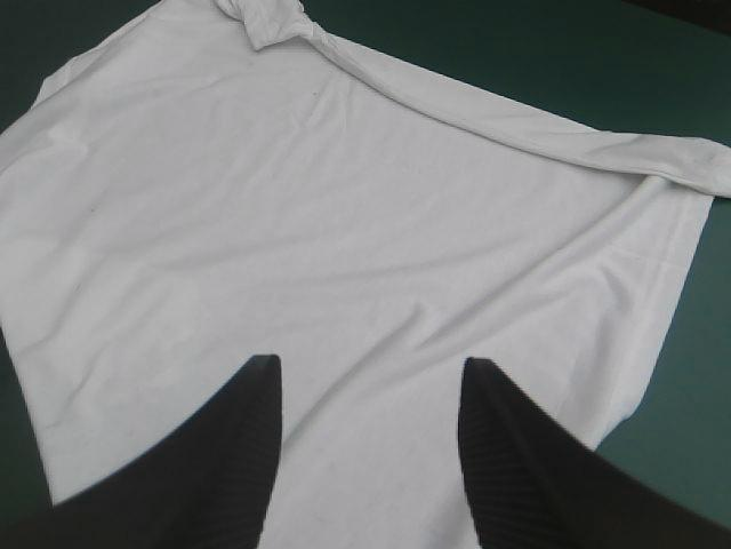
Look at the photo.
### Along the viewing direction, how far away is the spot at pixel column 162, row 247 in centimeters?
approximately 47.2 cm

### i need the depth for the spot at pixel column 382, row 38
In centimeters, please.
approximately 57.8 cm

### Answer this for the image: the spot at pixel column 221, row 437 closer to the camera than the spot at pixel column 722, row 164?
yep

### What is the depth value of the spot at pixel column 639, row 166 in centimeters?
approximately 46.7 cm

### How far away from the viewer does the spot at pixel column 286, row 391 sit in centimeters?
approximately 40.1 cm

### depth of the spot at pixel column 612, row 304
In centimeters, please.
approximately 40.9 cm

